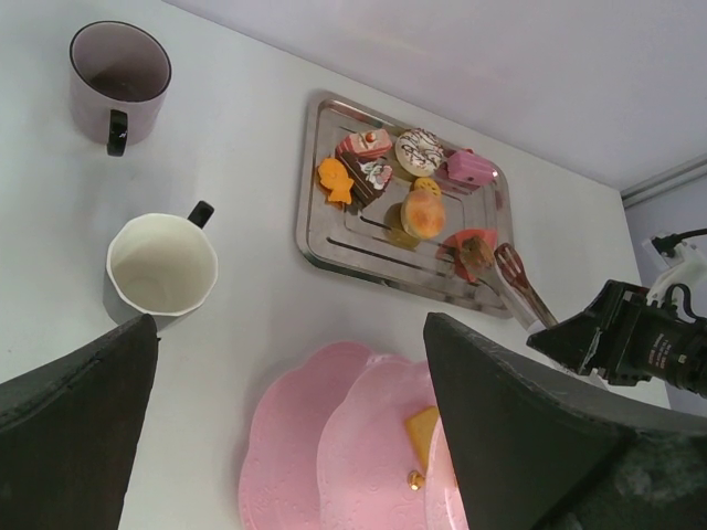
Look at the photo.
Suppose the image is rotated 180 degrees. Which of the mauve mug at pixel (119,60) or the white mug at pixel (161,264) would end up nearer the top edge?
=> the white mug
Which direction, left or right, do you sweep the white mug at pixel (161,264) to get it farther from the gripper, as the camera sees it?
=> left
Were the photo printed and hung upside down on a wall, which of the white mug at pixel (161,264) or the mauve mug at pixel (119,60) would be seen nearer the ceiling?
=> the white mug
